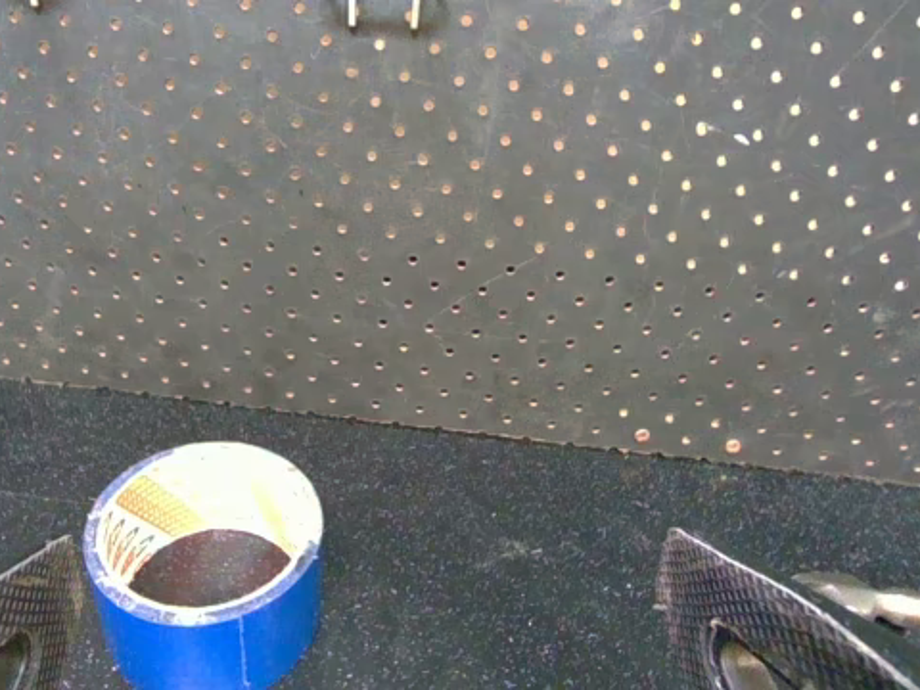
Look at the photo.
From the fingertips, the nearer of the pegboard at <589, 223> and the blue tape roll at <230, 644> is the blue tape roll.
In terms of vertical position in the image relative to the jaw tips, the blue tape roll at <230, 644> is further down.
